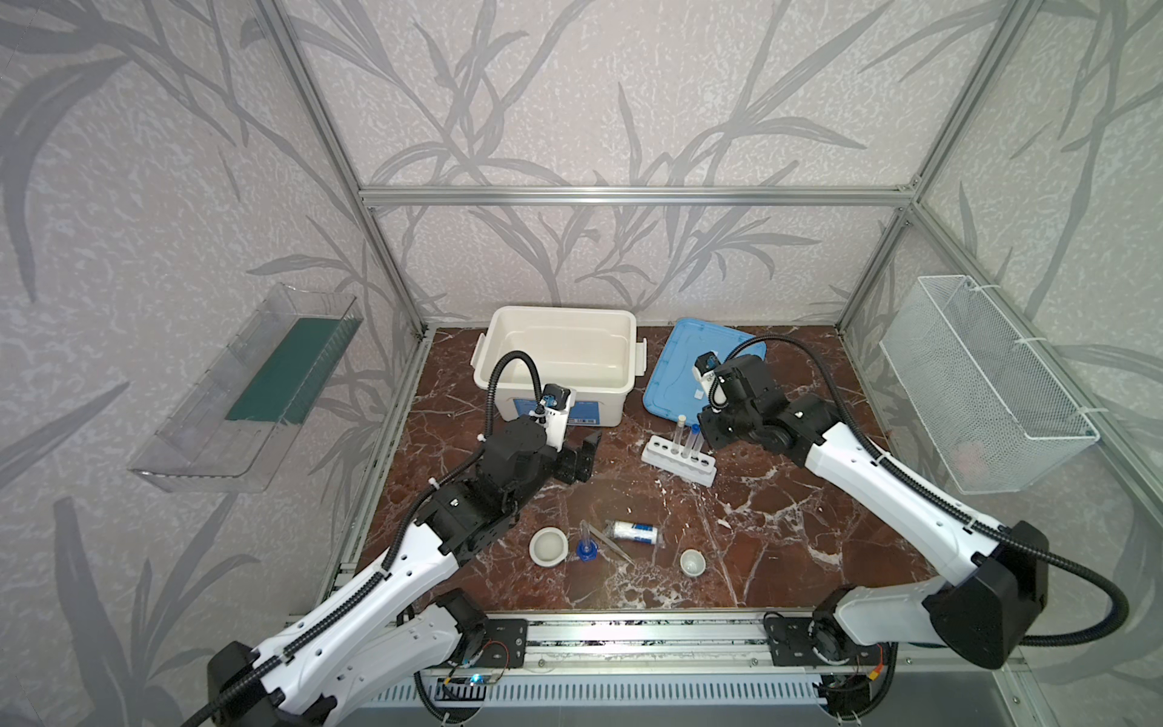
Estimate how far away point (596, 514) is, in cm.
90.8
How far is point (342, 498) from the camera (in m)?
0.944
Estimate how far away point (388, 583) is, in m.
0.457
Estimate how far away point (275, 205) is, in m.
0.764
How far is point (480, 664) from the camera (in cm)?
73.3
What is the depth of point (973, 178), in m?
0.850
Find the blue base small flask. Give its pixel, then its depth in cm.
(587, 550), 85.9 cm
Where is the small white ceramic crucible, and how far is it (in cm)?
(693, 561), 83.8 cm
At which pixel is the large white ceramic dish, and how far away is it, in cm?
(549, 546), 85.2 cm
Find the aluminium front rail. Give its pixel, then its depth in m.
(591, 644), 0.768 m
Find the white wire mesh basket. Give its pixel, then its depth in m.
(990, 410), 0.655 m
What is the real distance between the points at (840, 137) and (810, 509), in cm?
75.7
